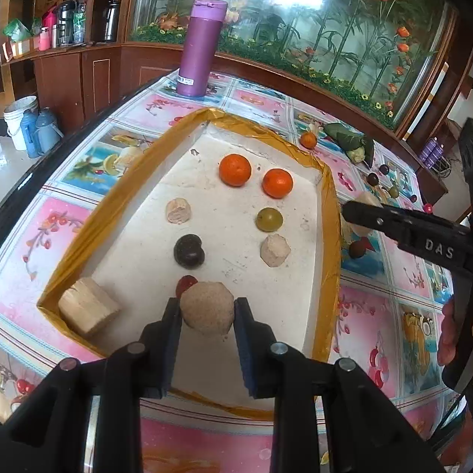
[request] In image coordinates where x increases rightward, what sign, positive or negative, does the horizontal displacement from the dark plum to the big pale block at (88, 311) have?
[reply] Negative
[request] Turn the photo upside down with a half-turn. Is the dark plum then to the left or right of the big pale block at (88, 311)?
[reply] Left
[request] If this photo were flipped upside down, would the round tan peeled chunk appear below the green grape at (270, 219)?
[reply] No
